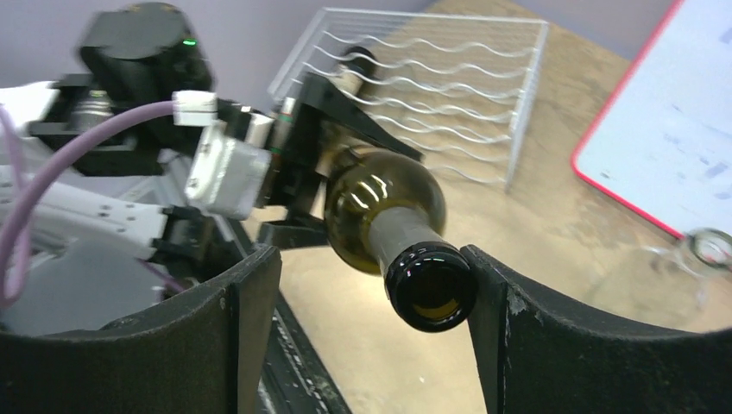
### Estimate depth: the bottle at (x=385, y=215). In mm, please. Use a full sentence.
The camera is separated from the bottle at (x=385, y=215) by 183 millimetres.

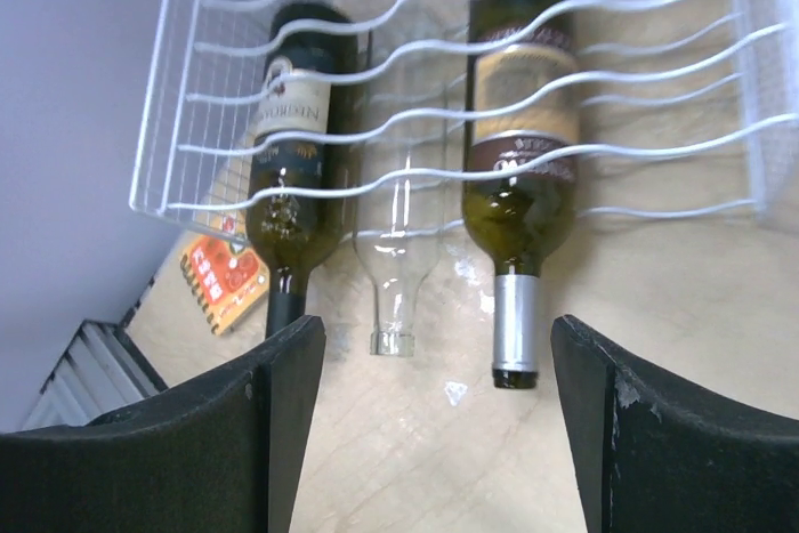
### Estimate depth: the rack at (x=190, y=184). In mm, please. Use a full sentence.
The camera is separated from the rack by 363 millimetres.

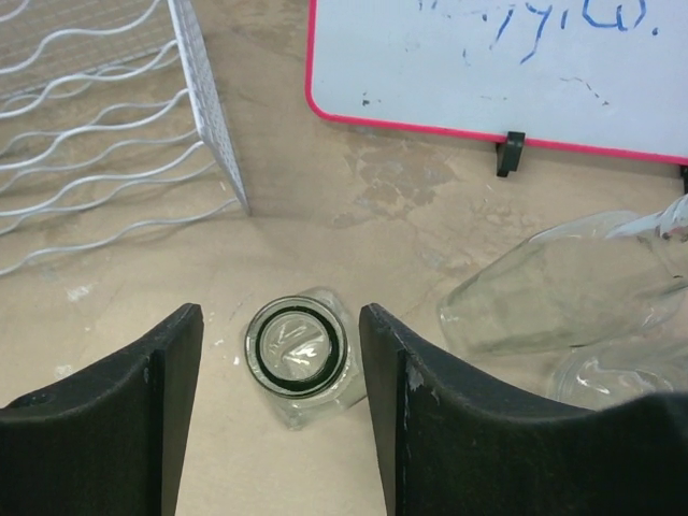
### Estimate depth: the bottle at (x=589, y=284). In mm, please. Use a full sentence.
The camera is separated from the bottle at (x=589, y=284) by 183 millimetres.

